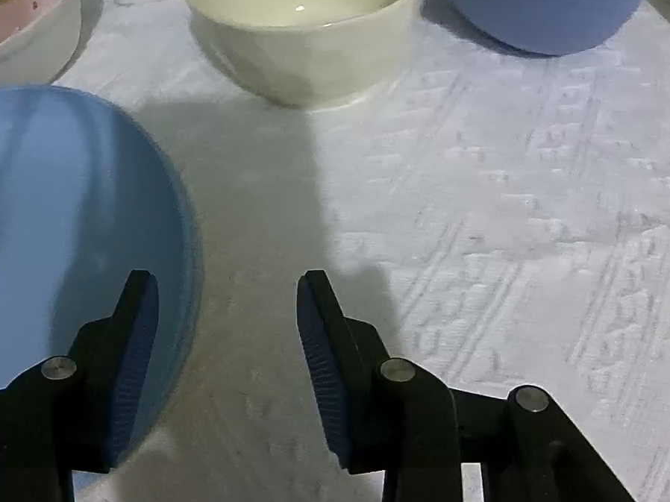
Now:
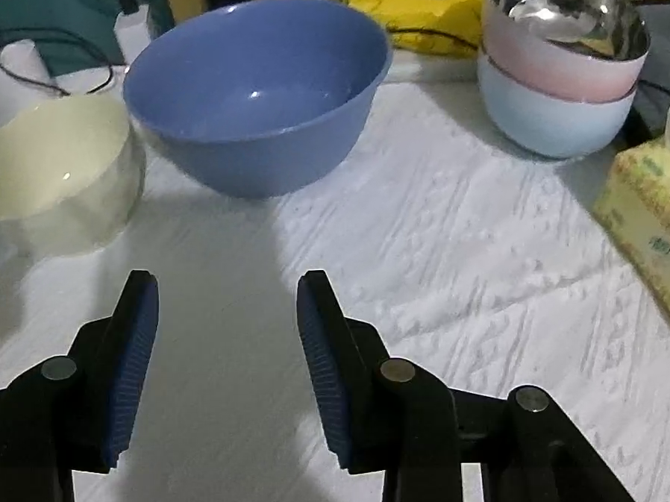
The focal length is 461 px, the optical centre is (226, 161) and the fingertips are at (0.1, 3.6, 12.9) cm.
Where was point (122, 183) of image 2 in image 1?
[397, 19]
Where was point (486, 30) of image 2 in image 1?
out of view
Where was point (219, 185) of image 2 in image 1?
[500, 37]
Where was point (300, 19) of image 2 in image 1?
out of view
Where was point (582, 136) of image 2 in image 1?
out of view
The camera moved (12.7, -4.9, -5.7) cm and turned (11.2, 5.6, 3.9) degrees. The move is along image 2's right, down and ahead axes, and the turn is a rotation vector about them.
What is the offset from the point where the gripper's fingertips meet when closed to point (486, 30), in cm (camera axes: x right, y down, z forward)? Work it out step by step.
Match in image 1: out of view, so can't triangulate
Depth ≈ 24.6 cm
Right of the camera ≈ 16.2 cm
Down from the camera ≈ -8.2 cm
From the fingertips = (right, down, depth) - fingertips = (16.2, -8.2, 24.6) - (0.1, 3.6, 12.9) = (16.1, -11.8, 11.7) cm
Between the fingers? no
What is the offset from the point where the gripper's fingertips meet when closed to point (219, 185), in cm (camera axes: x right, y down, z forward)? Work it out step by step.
Match in image 1: (500, 37)
Lens distortion: too large to triangulate
Depth ≈ 28.2 cm
Right of the camera = (x - centre x) * depth / focal length = (219 - 226) * 28.2 / 461 = -0.4 cm
Down from the camera = (y - centre y) * depth / focal length = (185 - 161) * 28.2 / 461 = 1.5 cm
From the fingertips = (right, down, depth) - fingertips = (-0.4, 1.5, 28.2) - (0.1, 3.6, 12.9) = (-0.5, -2.1, 15.3) cm
Between the fingers? no
